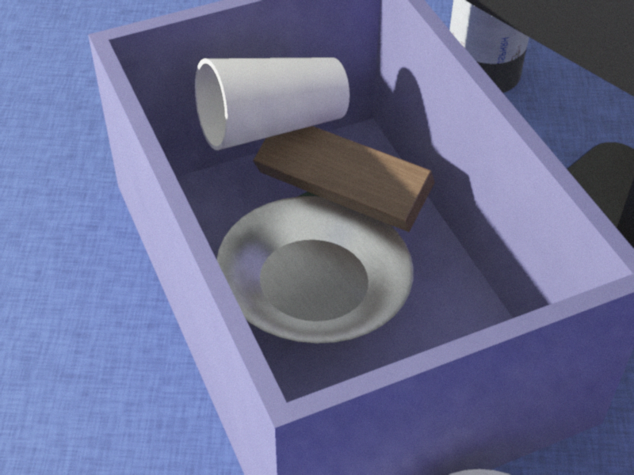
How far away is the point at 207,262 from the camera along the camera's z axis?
0.652 meters

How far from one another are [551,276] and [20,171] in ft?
1.599

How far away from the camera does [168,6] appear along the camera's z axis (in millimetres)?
1104

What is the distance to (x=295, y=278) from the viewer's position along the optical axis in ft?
2.648

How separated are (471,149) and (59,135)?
15.71 inches

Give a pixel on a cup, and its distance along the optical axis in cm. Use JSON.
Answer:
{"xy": [267, 96], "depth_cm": 79.3}

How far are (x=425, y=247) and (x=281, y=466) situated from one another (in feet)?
1.050

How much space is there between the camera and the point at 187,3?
1.108 metres

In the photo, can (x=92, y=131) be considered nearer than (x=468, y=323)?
No

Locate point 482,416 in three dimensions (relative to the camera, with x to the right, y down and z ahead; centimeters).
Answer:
(10.8, 11.7, 67.6)

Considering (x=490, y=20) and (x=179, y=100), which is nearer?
(x=179, y=100)

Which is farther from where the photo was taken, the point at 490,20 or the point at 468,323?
the point at 490,20

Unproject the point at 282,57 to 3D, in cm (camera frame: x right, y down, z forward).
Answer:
(-2.9, -15.4, 88.5)

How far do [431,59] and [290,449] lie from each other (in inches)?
14.35

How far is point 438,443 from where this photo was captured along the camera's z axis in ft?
2.226

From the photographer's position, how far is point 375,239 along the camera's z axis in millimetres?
827

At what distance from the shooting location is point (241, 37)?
0.850 meters

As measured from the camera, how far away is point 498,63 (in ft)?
3.231
